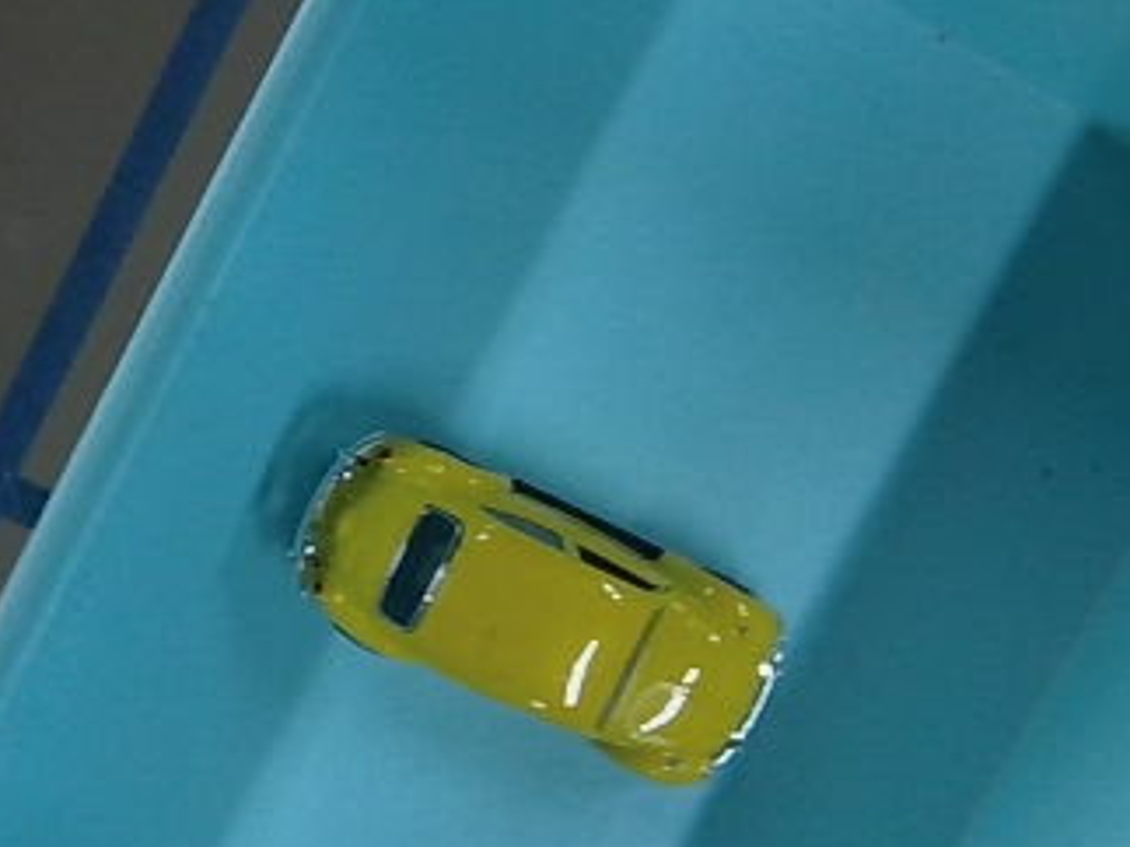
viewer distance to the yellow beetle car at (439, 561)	33.7cm
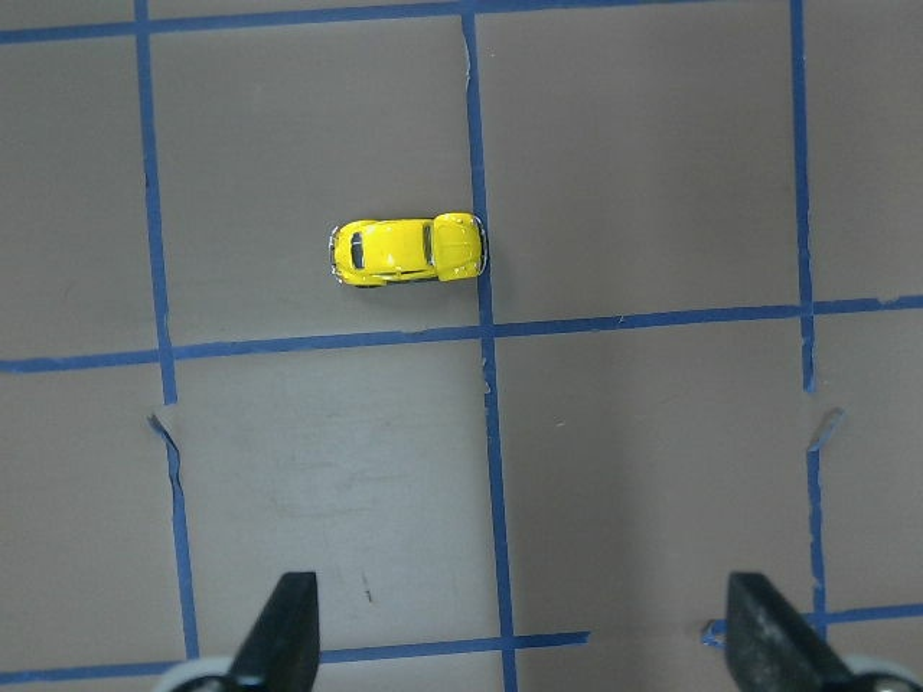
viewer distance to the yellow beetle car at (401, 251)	45.9cm
